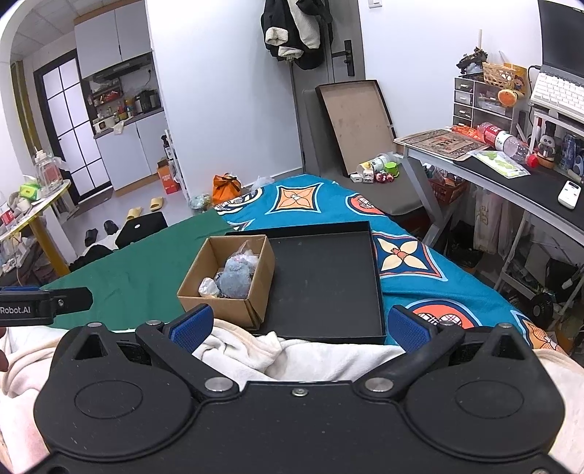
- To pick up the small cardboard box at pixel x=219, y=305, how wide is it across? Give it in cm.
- 16.9 cm
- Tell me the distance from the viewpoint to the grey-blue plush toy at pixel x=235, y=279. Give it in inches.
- 20.1 in
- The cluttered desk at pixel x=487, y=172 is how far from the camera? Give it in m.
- 0.439 m
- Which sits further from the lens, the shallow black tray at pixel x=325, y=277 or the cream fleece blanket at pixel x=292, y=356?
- the shallow black tray
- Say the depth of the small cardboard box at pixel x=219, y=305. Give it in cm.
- 44.7 cm
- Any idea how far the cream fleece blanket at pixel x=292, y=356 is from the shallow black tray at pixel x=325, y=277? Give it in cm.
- 21.6 cm
